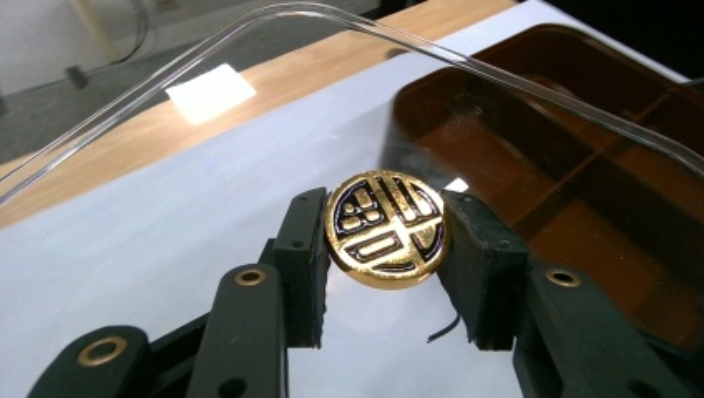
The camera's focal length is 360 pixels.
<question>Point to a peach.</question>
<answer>Peach not found</answer>
<question>Where in the image do you see the round gold knob, and how far from the camera (in mm)?</question>
<answer>column 386, row 229, 91 millimetres</answer>
<question>How far from the camera would you say point column 233, row 211 is?</question>
<answer>275 millimetres</answer>
